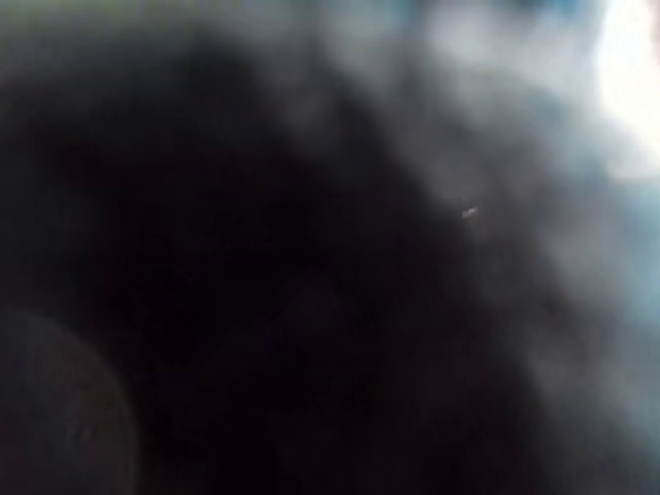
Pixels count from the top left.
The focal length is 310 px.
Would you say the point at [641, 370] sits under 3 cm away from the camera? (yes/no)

no

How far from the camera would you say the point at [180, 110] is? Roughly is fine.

roughly 6 cm

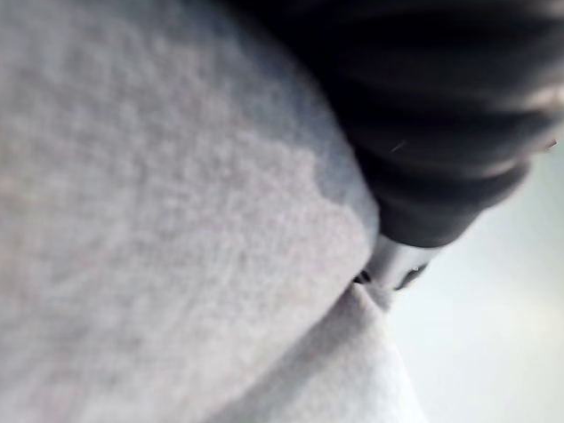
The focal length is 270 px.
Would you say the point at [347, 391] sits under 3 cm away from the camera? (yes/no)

no

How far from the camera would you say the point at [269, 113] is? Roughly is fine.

roughly 4 cm

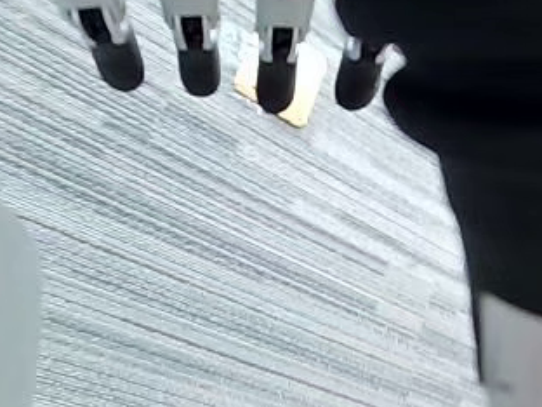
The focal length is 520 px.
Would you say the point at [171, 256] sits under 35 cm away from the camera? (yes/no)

no

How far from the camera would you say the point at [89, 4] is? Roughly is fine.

roughly 13 cm

